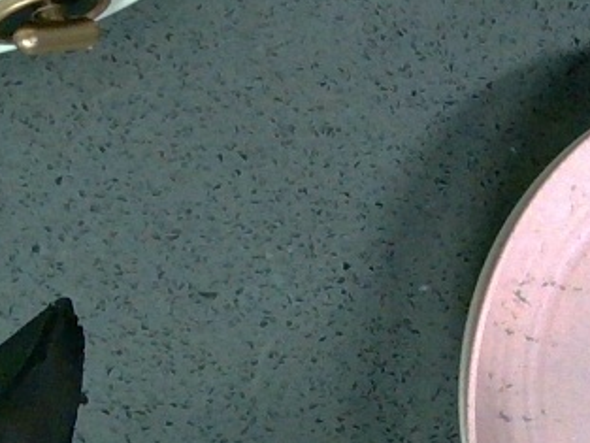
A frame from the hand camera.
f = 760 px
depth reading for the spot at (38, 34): 21.5 centimetres.
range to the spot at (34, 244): 26.4 centimetres.
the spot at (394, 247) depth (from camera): 27.7 centimetres.
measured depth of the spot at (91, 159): 26.8 centimetres.
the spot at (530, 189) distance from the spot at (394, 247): 5.5 centimetres.
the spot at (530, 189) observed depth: 24.8 centimetres.
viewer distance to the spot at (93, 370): 26.4 centimetres.
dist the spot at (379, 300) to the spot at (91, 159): 11.5 centimetres.
